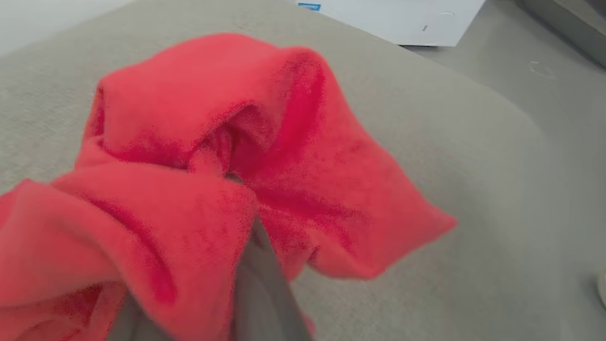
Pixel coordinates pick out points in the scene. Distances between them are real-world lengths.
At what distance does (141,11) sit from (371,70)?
0.280 m

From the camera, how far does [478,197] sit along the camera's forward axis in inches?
14.30

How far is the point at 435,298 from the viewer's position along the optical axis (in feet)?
0.905

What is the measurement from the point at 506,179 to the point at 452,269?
14.1 centimetres

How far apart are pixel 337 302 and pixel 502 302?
0.128 meters

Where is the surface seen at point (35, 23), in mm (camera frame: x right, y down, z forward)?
(-363, -201, 476)

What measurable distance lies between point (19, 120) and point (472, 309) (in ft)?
1.135

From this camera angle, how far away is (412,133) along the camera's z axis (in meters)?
0.398

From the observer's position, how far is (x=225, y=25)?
1.516ft

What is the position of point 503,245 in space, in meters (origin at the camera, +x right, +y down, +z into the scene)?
(0.152, 0.057, 0.337)

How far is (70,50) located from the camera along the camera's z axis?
1.143 feet

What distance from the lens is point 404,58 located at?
524mm

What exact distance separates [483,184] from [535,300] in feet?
0.342

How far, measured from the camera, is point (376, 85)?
447 millimetres

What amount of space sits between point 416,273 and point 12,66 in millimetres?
371

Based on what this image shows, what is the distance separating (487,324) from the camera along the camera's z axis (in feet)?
0.922

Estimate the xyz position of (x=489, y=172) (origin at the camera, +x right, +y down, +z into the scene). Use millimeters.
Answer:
(166, 1, 394)

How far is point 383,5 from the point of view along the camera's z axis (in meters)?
1.175
